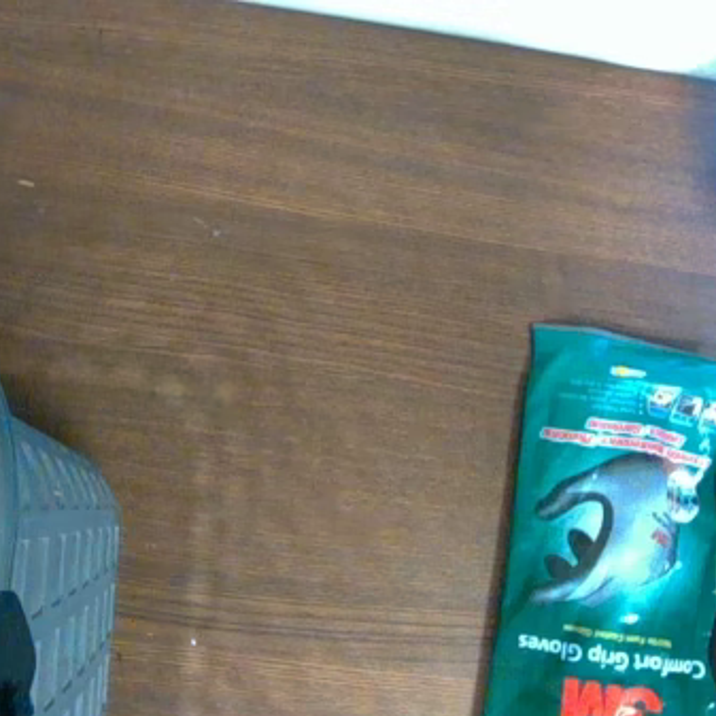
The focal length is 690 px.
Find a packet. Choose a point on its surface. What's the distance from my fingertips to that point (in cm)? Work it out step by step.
Where the fingertips would meet: at (369, 628), depth ≈ 9.5 cm
Packet: at (602, 697), depth ≈ 40.4 cm
Forward = object depth - fingertip depth = 40.4 - 9.5 = 30.9 cm
Right of the fingertips ≈ 13.4 cm
Down from the fingertips ≈ 15.1 cm
Distance = √(forward² + right² + down²) = √(30.9² + 13.4² + 15.1²) = 36.9 cm
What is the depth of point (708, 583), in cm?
42.2
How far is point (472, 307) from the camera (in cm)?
46.0
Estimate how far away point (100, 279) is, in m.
0.442
